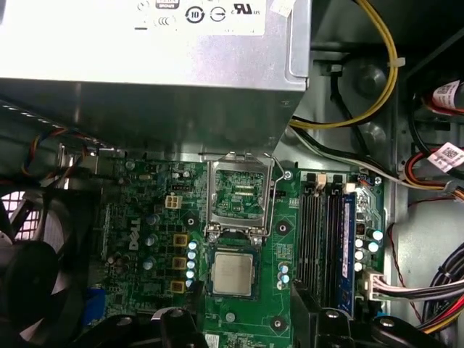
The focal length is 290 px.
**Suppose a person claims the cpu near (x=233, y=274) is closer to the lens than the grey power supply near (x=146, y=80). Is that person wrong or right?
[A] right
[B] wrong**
[B]

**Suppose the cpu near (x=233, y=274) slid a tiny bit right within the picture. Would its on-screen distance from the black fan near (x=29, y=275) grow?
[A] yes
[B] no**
[A]

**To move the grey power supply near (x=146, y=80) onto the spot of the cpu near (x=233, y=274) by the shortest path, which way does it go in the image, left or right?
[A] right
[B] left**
[A]

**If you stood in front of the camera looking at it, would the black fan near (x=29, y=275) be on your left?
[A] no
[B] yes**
[A]

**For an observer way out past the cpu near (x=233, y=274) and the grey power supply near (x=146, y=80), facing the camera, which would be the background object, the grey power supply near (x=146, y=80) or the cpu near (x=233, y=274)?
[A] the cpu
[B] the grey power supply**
[B]

